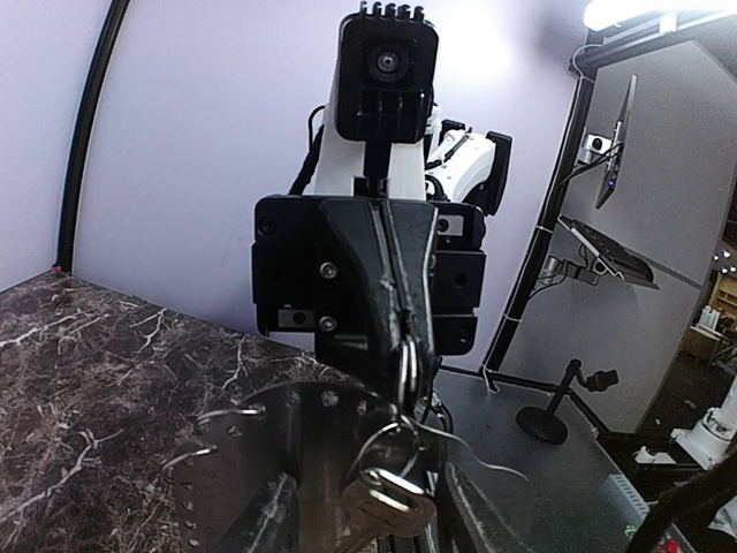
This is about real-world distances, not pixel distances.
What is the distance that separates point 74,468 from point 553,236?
2.943 feet

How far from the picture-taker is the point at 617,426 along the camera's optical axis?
3.794 feet

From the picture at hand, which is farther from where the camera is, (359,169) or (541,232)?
(541,232)

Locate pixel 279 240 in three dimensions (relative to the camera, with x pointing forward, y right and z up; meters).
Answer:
(0.155, -0.032, 0.015)

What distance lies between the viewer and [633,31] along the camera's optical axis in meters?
0.454

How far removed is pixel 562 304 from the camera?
0.991 m

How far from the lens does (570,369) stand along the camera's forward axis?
2.105 feet

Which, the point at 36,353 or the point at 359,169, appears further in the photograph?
the point at 36,353

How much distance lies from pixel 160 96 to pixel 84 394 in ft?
1.953

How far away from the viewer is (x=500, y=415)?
698mm

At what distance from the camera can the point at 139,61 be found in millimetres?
662

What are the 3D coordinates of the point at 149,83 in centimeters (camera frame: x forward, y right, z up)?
(67.7, -43.8, 40.6)

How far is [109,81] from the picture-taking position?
26.35 inches

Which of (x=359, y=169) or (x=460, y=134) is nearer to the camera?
(x=359, y=169)

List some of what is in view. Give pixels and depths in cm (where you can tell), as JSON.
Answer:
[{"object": "thin wire keyring", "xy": [405, 364]}, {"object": "metal key", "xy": [387, 514], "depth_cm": 8.1}]

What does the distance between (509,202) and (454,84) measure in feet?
0.853

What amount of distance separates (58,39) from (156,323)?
58.7 cm

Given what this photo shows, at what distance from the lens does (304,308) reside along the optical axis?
0.170 metres
